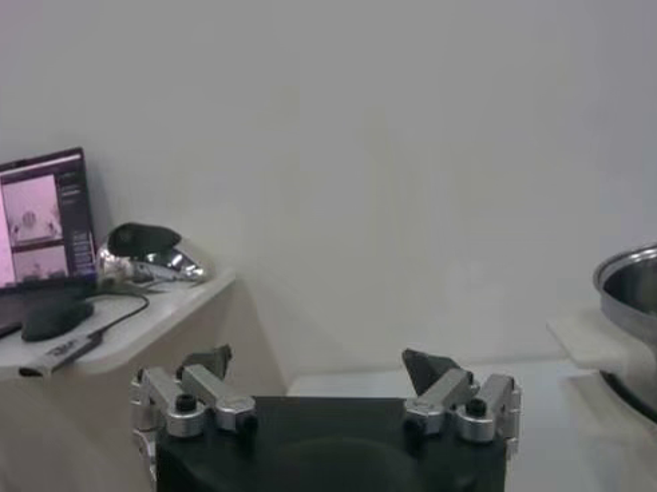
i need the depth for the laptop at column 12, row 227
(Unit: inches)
30.3 in
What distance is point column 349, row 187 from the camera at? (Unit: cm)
70.1 cm
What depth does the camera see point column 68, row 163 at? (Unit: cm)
73.4 cm
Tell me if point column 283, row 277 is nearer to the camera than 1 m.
Yes
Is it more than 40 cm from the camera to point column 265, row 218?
Yes
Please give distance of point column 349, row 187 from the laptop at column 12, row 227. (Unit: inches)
24.4 in
